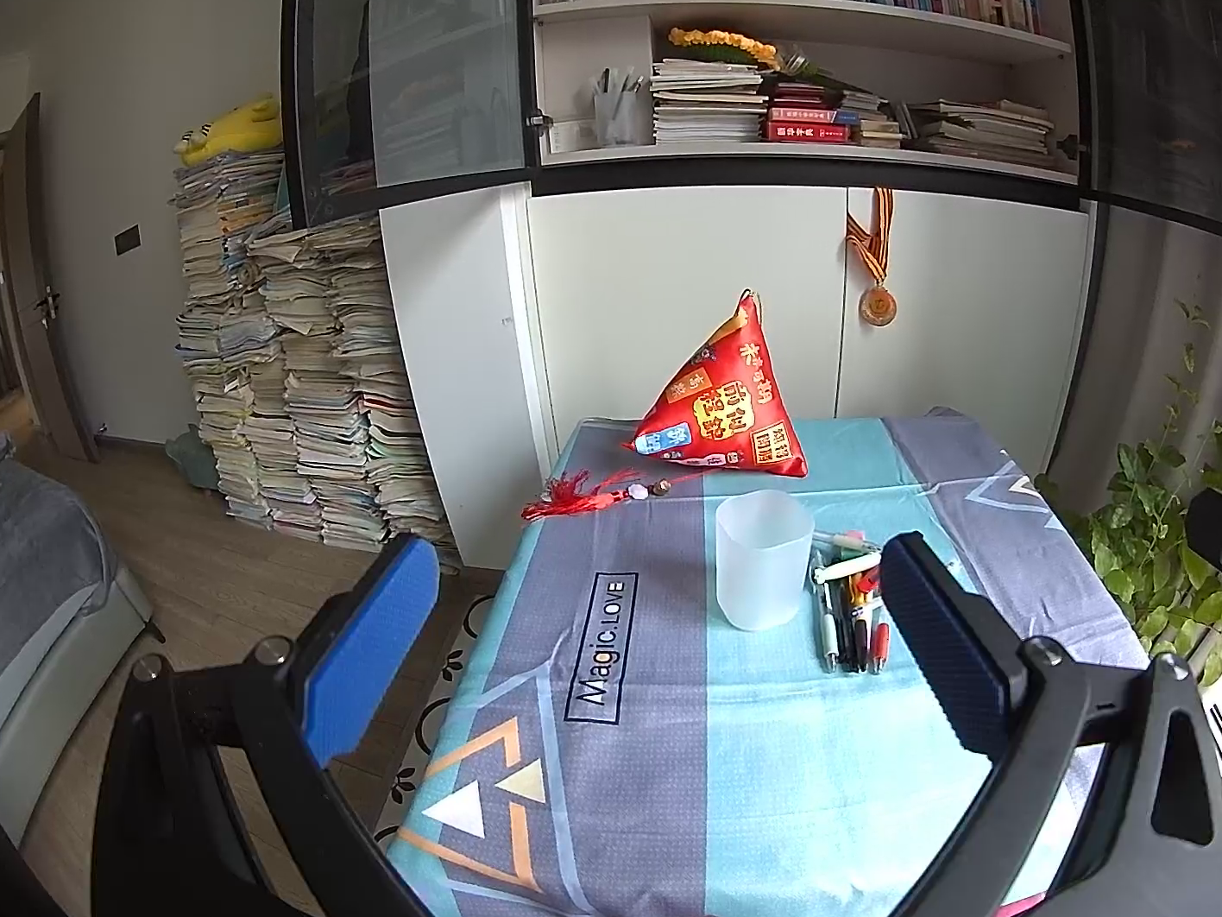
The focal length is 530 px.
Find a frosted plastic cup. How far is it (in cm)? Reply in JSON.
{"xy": [760, 529], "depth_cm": 41.3}
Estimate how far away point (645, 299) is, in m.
0.873
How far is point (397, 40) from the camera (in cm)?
42.0
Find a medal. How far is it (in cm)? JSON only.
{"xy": [871, 244], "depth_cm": 80.1}
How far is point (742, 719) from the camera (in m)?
0.317
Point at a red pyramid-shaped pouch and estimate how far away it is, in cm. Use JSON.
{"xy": [717, 412], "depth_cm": 55.8}
